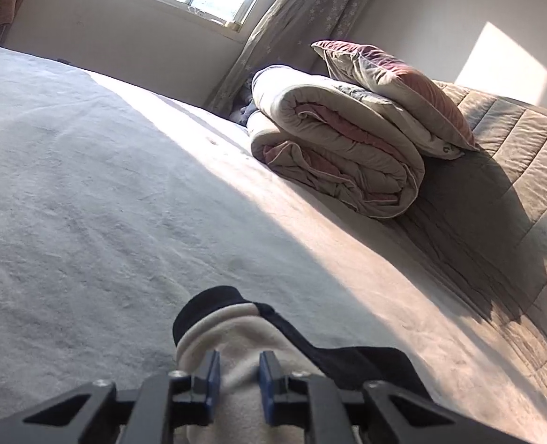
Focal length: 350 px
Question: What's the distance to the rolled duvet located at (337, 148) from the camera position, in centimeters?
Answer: 92 centimeters

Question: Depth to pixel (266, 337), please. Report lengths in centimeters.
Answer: 17 centimeters

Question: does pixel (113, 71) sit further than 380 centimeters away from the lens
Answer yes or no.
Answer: No

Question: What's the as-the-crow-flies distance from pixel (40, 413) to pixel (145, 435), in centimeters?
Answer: 3 centimeters

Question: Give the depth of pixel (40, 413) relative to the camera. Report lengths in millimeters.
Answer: 60 millimeters

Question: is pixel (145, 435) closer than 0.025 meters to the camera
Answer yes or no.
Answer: No

